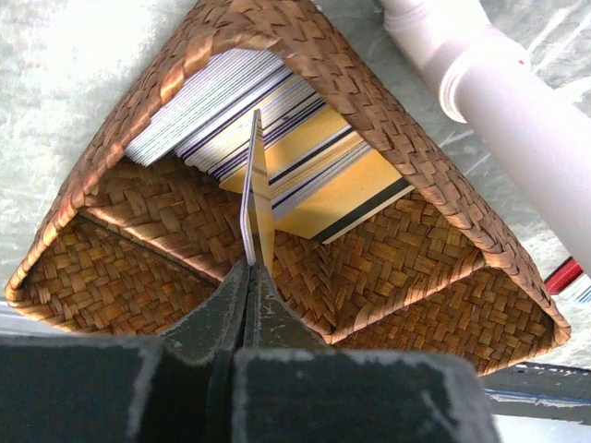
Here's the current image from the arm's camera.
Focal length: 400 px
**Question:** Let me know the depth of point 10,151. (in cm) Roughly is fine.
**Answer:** 22 cm.

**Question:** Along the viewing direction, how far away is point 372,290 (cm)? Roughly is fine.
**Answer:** 22 cm.

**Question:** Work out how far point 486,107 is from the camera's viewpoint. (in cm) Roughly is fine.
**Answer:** 14 cm.

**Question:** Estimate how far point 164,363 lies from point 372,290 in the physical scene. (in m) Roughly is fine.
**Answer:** 0.20 m.

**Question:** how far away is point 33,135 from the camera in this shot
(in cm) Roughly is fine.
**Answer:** 21 cm.

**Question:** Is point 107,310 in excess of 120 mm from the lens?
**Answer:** Yes.

